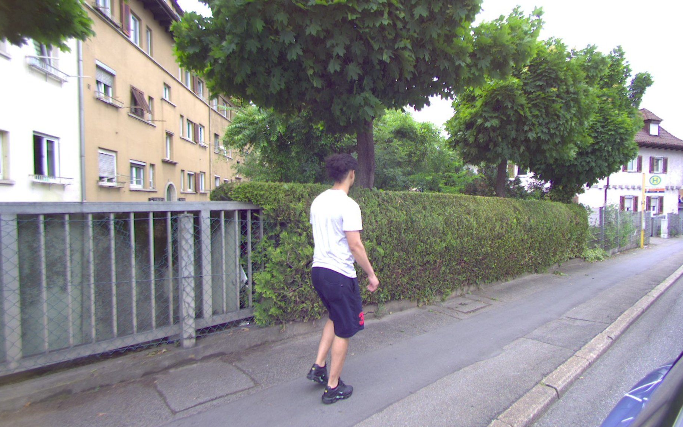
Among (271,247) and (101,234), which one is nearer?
(101,234)

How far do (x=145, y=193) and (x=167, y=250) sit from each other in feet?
49.0

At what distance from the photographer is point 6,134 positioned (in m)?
8.99

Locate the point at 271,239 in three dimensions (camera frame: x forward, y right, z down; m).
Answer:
(3.76, -0.71, 0.25)

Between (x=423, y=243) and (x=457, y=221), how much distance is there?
2.81 ft

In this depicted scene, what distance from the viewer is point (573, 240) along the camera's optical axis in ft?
32.1

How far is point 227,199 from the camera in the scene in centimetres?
342

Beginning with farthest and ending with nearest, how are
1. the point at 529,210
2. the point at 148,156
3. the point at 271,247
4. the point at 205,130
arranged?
the point at 205,130 → the point at 148,156 → the point at 529,210 → the point at 271,247

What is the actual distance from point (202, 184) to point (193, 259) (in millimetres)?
22792

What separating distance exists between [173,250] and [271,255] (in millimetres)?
875

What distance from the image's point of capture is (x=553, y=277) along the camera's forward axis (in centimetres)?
769

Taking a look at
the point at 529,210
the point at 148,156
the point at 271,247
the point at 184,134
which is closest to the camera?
the point at 271,247

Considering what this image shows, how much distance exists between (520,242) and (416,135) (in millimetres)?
6433

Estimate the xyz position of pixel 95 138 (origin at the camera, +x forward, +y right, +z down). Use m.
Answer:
(12.69, -8.49, -2.49)

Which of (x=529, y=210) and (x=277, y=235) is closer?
(x=277, y=235)

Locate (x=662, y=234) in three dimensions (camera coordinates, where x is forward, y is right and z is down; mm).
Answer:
(23874, 20894, 1356)

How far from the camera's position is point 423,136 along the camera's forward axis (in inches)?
490

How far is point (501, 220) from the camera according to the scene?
6.63 meters

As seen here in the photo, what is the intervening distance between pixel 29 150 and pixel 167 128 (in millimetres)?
9215

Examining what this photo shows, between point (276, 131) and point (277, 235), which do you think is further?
point (276, 131)

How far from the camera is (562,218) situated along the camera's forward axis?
8850mm

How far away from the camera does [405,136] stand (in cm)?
1249

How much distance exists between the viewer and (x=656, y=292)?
686cm
